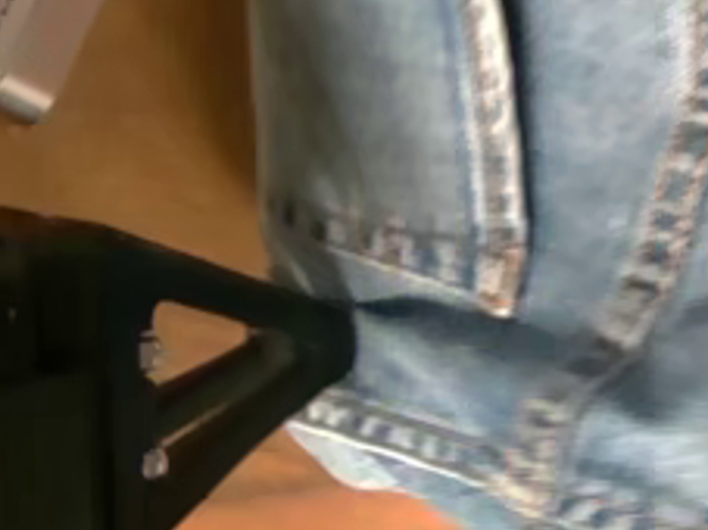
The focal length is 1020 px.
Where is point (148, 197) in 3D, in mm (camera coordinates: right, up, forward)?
(-61, 21, 331)

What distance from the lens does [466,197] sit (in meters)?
0.24

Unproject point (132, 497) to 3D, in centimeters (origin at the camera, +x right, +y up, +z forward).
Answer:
(-3.8, -4.2, 19.2)

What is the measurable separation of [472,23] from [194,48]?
0.347ft

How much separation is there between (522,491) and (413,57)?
0.11 meters

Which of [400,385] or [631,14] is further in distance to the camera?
[400,385]

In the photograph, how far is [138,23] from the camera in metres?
0.32

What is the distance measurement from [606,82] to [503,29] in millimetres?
28

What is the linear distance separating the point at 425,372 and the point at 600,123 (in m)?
0.07

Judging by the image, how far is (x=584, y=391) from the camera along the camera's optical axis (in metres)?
0.23

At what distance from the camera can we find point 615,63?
21.9cm

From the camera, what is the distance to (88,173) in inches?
13.56

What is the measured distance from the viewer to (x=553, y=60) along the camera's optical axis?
22.8 cm

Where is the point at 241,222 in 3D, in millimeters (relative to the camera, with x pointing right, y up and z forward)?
(-31, 12, 309)

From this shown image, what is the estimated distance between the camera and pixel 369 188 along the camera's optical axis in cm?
25.9

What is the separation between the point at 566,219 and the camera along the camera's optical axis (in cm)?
23.3

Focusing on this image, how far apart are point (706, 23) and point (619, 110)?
0.03 m

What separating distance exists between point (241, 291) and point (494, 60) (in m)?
0.08

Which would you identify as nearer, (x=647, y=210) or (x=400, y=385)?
(x=647, y=210)

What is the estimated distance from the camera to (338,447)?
266 mm
